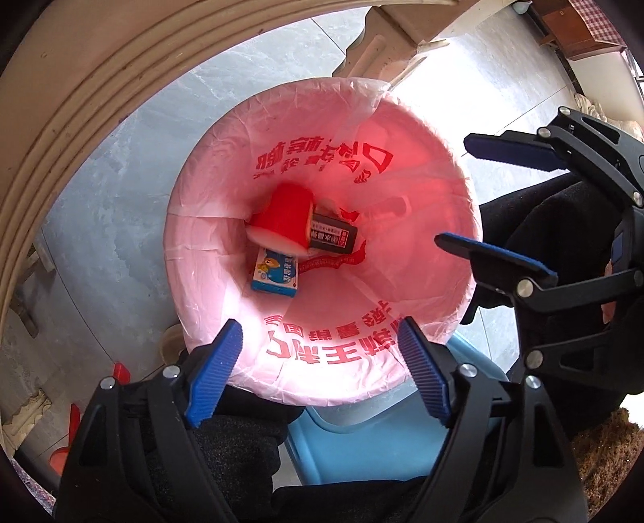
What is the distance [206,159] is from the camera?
139 mm

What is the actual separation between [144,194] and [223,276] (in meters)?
0.29

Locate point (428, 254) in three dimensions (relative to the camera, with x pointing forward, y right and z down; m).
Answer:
(0.252, 0.114, -0.004)

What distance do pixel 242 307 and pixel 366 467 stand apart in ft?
0.79

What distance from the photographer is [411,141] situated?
0.642 ft

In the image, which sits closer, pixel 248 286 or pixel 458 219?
pixel 458 219

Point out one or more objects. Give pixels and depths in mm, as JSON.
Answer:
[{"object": "red paper cup", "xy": [284, 219], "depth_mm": 313}, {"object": "small black box", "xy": [333, 237], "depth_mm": 394}, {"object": "grey floor", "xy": [113, 225], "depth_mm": 342}, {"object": "pink bin bag", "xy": [209, 257], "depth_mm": 199}]

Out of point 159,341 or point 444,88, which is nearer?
point 159,341

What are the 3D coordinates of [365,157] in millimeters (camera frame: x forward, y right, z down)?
(258, 48, -113)

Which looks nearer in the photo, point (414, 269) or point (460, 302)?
point (460, 302)

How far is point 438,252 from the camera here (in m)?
0.24

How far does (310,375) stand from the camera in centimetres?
20.0

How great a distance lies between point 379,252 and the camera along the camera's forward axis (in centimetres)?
33.3

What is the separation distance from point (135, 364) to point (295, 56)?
72.8 cm

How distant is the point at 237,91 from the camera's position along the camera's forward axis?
0.37 m

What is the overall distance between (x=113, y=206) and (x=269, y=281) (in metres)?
0.35

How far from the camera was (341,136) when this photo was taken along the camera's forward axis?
0.727 feet

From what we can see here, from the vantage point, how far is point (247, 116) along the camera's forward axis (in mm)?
140
